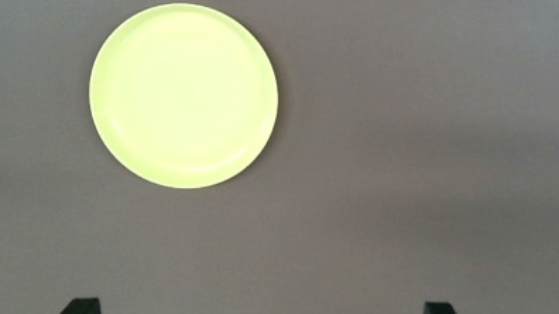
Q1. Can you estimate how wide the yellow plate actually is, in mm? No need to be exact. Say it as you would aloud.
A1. one hundred eighty-five millimetres

